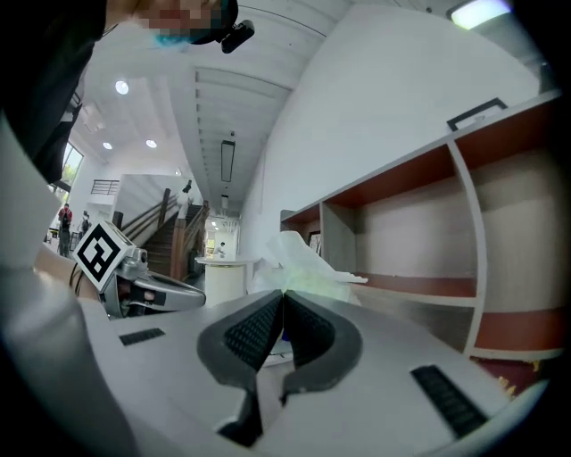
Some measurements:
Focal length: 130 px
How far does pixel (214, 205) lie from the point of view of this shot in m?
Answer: about 3.98 m
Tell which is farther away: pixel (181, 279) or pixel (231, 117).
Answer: pixel (181, 279)
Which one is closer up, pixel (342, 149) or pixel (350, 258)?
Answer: pixel (350, 258)
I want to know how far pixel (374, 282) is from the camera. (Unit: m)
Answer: about 0.23 m
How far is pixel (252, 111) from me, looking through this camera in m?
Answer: about 1.48 m
